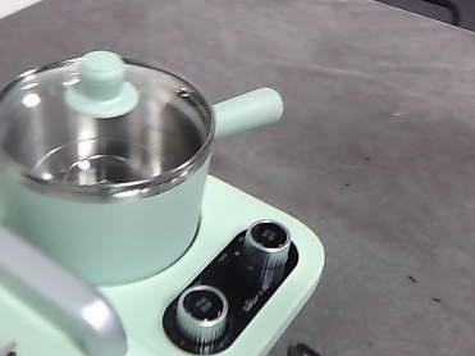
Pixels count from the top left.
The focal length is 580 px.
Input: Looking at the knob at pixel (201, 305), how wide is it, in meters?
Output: Approximately 0.032 m.
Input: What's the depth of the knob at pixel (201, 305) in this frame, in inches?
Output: The depth is 15.0 in.
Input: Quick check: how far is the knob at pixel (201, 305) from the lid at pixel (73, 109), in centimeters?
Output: Best guess: 15.4 cm.
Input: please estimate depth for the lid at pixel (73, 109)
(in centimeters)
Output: 38.3 cm or so.
